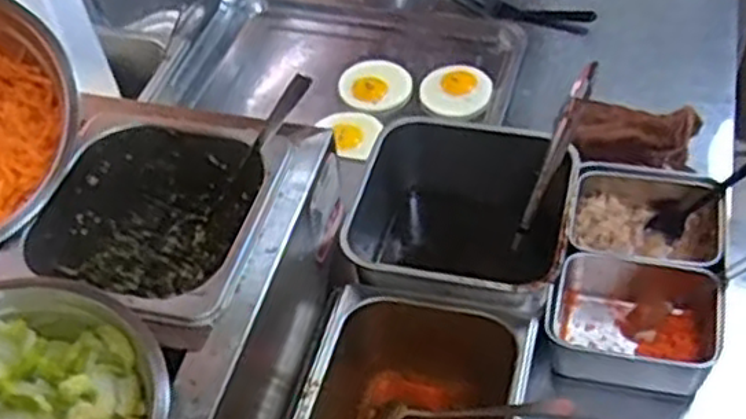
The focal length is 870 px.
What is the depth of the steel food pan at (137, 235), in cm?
62.6
